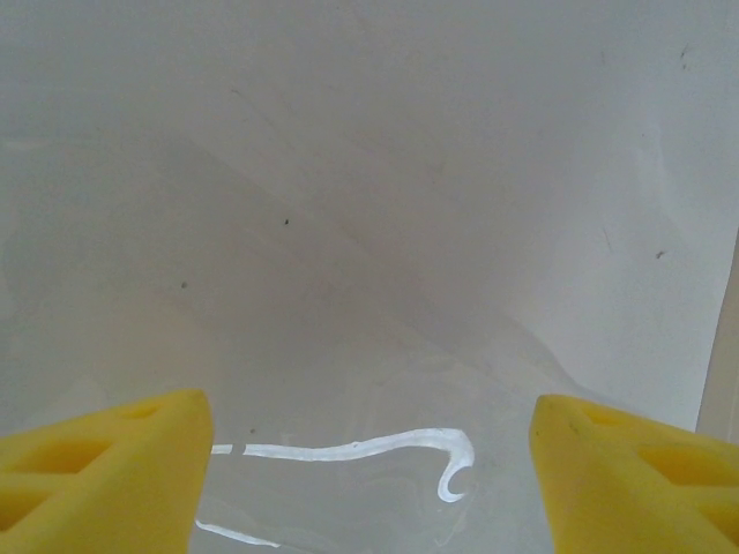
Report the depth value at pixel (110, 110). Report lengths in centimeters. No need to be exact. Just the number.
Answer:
9
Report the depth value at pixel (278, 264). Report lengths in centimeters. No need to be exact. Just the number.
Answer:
11
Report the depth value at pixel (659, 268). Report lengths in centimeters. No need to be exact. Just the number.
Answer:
14
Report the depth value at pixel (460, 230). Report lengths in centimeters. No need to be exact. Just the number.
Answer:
12
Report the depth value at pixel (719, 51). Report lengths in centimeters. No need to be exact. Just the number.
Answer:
13
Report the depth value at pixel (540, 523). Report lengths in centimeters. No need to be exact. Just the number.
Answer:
14
